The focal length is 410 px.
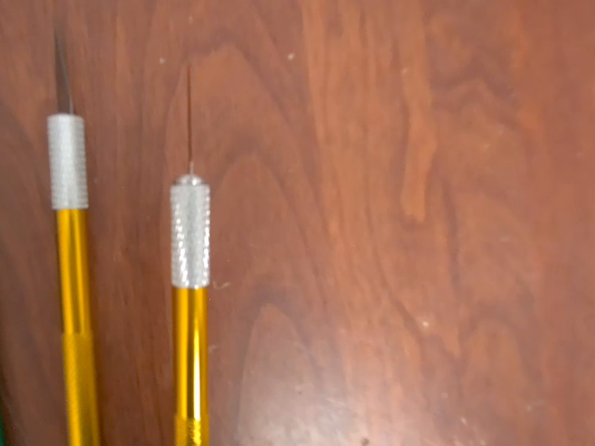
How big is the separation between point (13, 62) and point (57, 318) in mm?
60

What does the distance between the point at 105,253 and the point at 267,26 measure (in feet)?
0.226

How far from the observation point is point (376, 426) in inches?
4.83

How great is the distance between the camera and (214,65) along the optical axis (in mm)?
105

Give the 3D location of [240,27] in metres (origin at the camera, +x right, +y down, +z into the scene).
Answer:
(-0.015, -0.047, 0.107)

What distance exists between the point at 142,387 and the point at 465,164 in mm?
106

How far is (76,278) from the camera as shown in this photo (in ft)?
0.287

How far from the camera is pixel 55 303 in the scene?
9.0 centimetres

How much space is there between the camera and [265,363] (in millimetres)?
111

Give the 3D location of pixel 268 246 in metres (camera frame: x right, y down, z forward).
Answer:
(-0.008, 0.006, 0.111)

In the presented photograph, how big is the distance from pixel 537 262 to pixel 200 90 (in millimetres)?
107

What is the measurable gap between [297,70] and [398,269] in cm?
5.8

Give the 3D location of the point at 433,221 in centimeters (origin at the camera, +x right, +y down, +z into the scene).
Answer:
(3.6, 0.0, 12.8)

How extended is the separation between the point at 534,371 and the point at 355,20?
0.355 ft

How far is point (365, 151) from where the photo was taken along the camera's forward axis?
12.0cm

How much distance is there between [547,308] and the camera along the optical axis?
0.141 metres

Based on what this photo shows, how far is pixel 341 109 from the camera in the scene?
118 mm

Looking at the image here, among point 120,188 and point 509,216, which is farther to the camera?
point 509,216

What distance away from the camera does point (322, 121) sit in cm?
11.6

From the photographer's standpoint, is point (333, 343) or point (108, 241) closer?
point (108, 241)

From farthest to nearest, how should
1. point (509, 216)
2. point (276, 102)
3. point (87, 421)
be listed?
1. point (509, 216)
2. point (276, 102)
3. point (87, 421)

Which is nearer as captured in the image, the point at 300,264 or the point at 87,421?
the point at 87,421

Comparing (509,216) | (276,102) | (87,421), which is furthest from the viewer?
(509,216)
